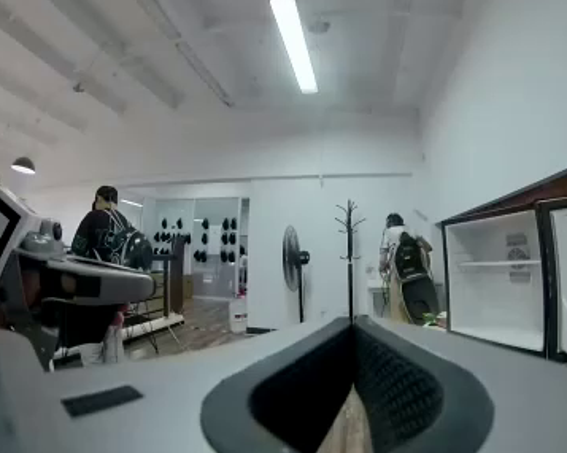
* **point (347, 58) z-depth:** 222 cm.
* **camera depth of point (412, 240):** 193 cm.
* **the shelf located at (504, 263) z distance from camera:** 65 cm.
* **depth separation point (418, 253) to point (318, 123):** 131 cm.
